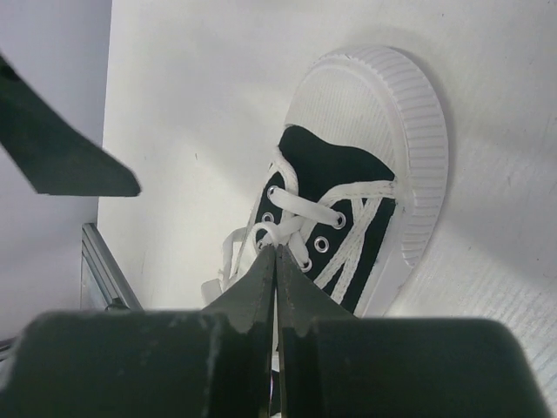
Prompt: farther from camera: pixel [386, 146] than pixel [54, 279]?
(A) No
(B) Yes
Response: A

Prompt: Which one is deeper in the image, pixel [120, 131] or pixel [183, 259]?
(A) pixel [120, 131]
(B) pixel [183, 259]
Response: A

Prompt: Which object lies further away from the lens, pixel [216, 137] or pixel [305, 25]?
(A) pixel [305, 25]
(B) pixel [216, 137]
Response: B

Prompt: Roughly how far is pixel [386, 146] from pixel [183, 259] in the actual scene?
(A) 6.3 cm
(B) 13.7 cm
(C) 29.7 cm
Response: C

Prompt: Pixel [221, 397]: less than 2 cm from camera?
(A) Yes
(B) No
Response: B

